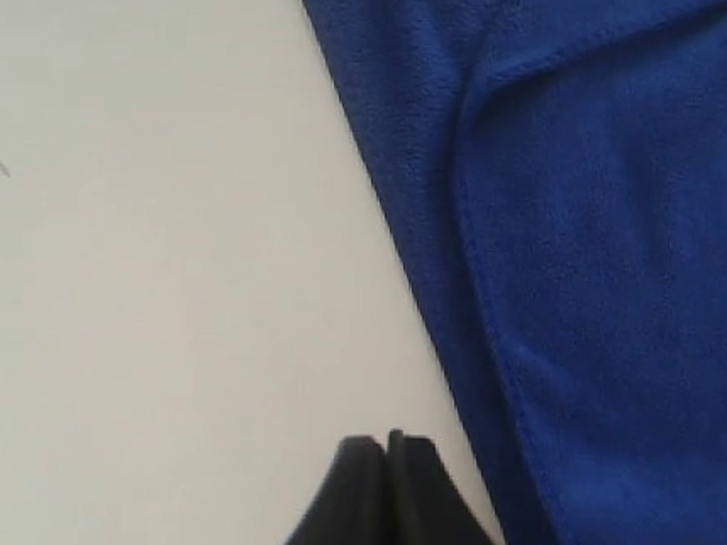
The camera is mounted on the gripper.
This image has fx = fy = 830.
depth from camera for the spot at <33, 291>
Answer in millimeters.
242 mm.
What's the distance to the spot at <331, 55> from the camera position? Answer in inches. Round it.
10 in.
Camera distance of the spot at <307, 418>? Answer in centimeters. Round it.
25 cm.
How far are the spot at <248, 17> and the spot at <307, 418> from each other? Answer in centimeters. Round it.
13 cm.
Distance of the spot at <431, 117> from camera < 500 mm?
Yes.
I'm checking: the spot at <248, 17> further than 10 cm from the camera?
Yes.
